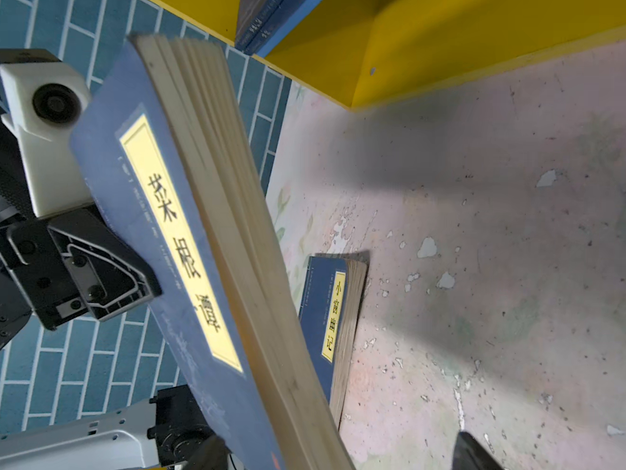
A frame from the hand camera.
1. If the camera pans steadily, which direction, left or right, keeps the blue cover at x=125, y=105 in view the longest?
left
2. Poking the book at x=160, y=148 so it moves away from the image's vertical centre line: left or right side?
right
